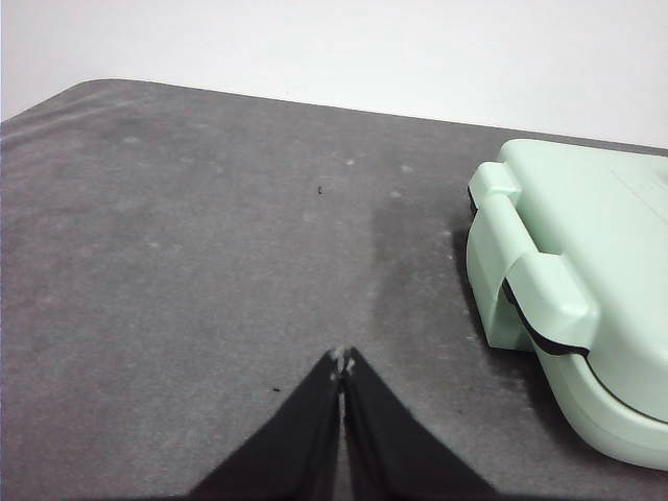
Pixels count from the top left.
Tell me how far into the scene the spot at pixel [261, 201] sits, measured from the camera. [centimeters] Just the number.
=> 42.5
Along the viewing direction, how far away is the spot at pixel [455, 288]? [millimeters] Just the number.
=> 348
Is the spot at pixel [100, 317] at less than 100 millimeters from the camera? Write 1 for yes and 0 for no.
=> 0
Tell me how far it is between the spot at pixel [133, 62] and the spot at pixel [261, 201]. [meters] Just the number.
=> 0.384
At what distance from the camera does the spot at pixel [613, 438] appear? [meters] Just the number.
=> 0.217
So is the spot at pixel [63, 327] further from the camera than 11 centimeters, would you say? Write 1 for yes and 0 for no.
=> 1
